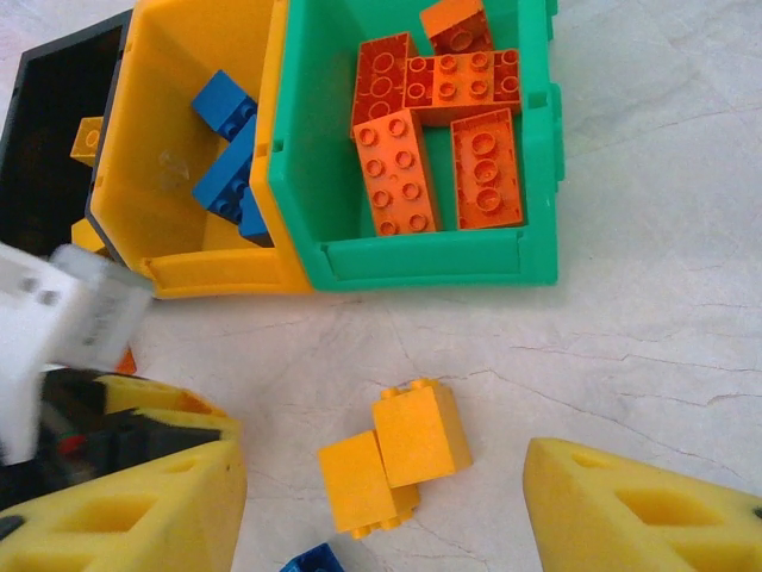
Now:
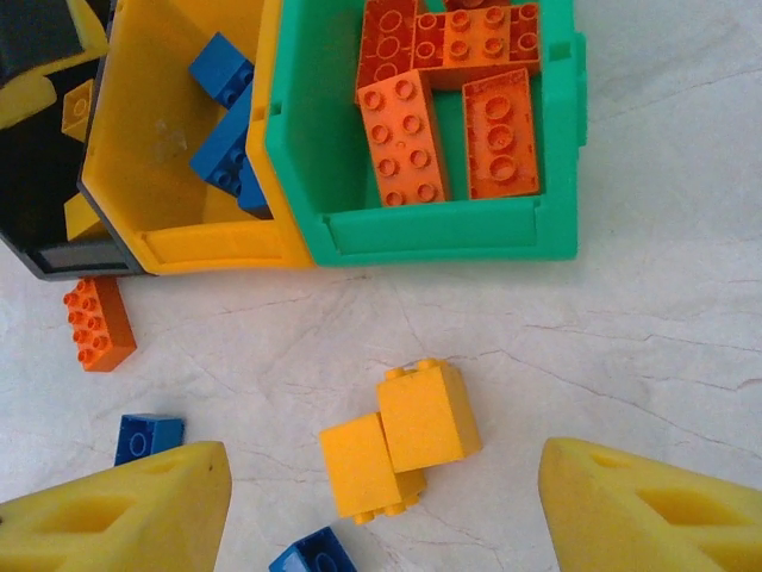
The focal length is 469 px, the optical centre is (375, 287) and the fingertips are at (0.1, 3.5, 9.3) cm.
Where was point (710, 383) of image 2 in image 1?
[682, 399]
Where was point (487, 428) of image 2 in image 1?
[477, 444]
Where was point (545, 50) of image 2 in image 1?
[525, 97]
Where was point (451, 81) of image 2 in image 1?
[440, 119]
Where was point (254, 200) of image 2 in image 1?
[255, 228]
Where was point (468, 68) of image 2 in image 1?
[456, 107]
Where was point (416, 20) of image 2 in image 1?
[407, 63]
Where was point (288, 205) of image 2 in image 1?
[288, 233]
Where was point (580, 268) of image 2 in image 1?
[561, 292]
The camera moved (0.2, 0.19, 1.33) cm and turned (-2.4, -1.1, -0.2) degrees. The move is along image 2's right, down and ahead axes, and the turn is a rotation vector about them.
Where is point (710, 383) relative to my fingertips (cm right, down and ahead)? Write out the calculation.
Match in image 1: (682, 399)
Lens distortion: small
Without the rotation = (682, 399) rotated by (2.4, 1.1, 0.2) degrees = (692, 381)
Disparity in x = 692 - 710 = -18 px
Pixels from centre = 692 - 375 = 317 px
Depth = (focal length · move right - pixels from centre · move ahead) / disparity = (469 · 0.2 - 317 · 1.33) / (-18) = (93.8 - 421.61) / (-18) = -327.81 / (-18) = 18.2 cm
Right of the camera ≈ 13.2 cm
Down from the camera ≈ 3.8 cm
Offset = (right, down, depth) - fingertips = (13.2, 3.8, 18.2) - (0.1, 3.5, 9.3) = (13.1, 0.3, 8.9) cm
Is that point where the fingertips would close? no
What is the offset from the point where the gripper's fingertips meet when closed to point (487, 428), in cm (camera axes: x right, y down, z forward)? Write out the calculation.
Match in image 1: (477, 444)
Lens distortion: small
Without the rotation = (477, 444) rotated by (2.4, 1.1, 0.2) degrees = (485, 423)
Disparity in y = 423 - 428 = -5 px, too small to triangulate
Depth ≈ 21.4 cm
Right of the camera = (x - centre x) · depth / focal length = (487 - 375) · 21.4 / 469 = 5.1 cm
Down from the camera = (y - centre y) · depth / focal length = (428 - 287) · 21.4 / 469 = 6.4 cm
Offset = (right, down, depth) - fingertips = (5.1, 6.4, 21.4) - (0.1, 3.5, 9.3) = (5.0, 2.9, 12.1) cm
Is that point where the fingertips would close? no
